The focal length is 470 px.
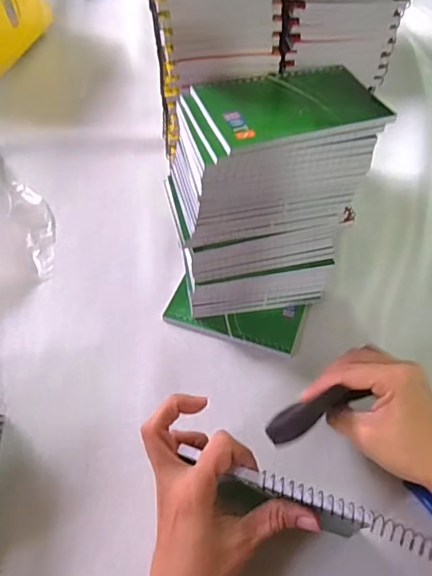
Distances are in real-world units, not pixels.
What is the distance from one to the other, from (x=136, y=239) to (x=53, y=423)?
0.676ft

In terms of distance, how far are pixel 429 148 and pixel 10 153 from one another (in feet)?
1.79

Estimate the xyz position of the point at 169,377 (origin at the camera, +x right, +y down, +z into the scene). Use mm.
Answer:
(-42, 81, 440)

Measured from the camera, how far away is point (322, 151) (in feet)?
1.07

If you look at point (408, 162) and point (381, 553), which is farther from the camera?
point (408, 162)

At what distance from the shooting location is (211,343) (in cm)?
45.5

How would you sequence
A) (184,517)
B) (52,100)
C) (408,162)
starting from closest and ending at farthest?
(184,517) → (408,162) → (52,100)

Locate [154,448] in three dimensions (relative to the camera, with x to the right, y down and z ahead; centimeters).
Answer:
(-3.9, 10.5, 31.9)

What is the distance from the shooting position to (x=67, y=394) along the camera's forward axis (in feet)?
1.41

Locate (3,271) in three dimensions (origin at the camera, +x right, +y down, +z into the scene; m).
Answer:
(-0.213, -0.018, 0.496)

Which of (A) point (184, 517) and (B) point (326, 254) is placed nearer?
(A) point (184, 517)

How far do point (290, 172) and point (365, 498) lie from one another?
262 mm

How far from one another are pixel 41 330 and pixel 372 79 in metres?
0.38

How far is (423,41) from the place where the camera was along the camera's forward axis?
0.76 meters

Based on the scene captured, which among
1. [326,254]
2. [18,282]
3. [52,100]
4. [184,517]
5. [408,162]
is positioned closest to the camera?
[184,517]

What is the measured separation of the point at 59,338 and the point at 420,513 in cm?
34.8

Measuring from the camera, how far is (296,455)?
38.2cm

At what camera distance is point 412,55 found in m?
0.75

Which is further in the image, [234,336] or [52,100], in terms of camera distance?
[52,100]

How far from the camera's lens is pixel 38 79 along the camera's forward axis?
79.1 cm

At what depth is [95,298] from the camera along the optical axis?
1.605 feet

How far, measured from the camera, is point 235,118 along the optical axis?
321 millimetres
